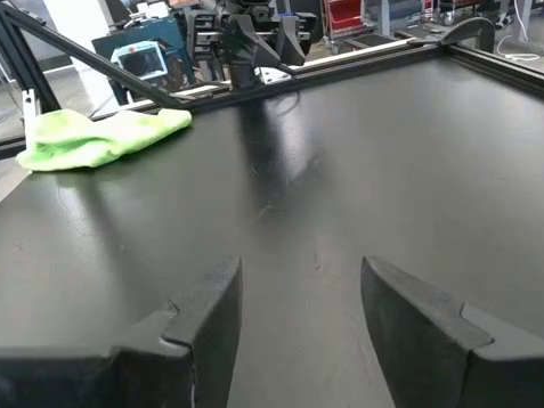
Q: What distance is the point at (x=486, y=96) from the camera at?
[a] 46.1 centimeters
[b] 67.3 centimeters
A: [a]
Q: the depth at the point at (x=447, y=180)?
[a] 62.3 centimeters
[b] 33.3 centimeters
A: [b]
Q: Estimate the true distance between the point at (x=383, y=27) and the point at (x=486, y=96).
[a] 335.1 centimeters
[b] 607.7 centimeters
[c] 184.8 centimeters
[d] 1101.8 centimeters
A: [a]
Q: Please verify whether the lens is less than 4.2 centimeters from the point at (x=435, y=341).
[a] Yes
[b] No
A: [b]
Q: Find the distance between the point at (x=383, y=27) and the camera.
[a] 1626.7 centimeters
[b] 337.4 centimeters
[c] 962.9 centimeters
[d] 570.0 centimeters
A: [b]
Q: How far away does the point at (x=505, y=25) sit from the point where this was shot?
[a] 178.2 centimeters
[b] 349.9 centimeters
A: [b]
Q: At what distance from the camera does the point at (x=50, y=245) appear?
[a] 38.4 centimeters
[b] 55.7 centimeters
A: [a]
